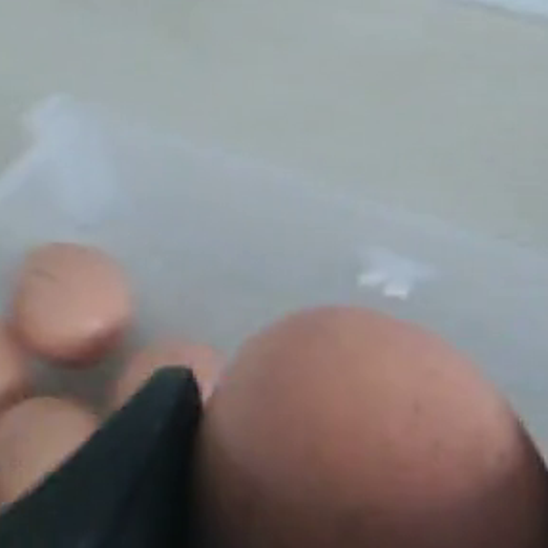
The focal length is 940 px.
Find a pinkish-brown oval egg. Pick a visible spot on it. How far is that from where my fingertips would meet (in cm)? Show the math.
Where the fingertips would meet: at (388, 439), depth ≈ 12.0 cm
Pinkish-brown oval egg: at (71, 295), depth ≈ 36.8 cm
Forward = object depth − fingertip depth = 36.8 − 12.0 = 24.8 cm
Right of the fingertips ≈ -12.4 cm
Down from the fingertips ≈ 0.9 cm
Total distance = √(forward² + right² + down²) = √(24.8² + (-12.4)² + 0.9²) = 27.7 cm
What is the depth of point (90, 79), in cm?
54.6
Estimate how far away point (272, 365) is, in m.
0.104
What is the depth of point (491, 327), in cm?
35.7
